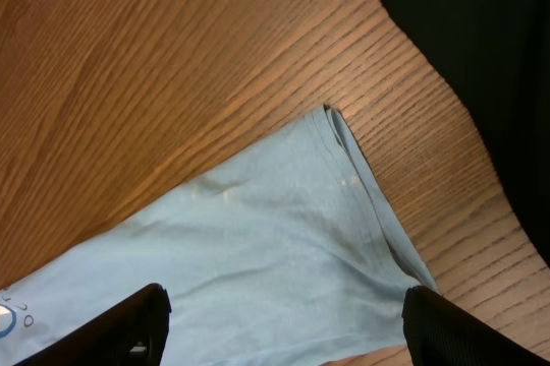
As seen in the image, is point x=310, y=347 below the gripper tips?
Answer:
Yes.
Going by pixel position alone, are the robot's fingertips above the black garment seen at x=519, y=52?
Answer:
No.
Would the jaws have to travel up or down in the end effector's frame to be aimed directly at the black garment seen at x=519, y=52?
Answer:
It's up.
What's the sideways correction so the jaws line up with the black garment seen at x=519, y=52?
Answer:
13.4 cm to the right, more or less.
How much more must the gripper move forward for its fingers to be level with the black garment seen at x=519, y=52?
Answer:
Roughly 13.2 cm.
